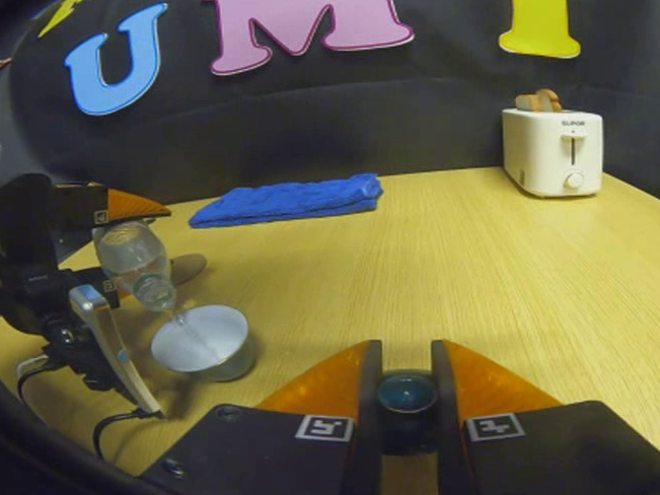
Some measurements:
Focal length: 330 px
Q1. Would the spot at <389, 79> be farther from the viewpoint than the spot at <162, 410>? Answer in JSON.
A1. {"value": true}

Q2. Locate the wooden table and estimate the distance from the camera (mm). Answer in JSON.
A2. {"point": [565, 291], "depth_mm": 245}

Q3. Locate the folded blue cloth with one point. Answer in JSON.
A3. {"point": [291, 200]}

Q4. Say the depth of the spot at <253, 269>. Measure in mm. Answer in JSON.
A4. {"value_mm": 423}

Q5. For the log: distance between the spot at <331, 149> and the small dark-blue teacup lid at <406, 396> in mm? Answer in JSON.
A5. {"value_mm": 622}

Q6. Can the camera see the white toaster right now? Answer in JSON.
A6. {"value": true}

